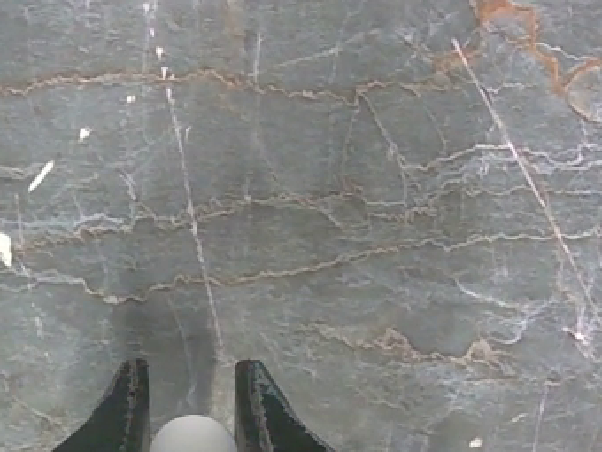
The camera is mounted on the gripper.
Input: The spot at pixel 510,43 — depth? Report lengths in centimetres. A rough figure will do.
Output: Looks like 20 centimetres.
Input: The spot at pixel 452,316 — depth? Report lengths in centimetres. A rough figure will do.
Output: Looks like 19 centimetres.
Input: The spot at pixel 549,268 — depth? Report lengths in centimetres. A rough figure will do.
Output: Looks like 20 centimetres.
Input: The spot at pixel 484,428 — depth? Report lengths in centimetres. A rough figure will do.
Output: Looks like 19 centimetres.
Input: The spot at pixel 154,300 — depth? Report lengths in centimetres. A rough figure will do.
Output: Looks like 17 centimetres.
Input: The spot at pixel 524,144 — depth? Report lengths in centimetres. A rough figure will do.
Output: Looks like 20 centimetres.
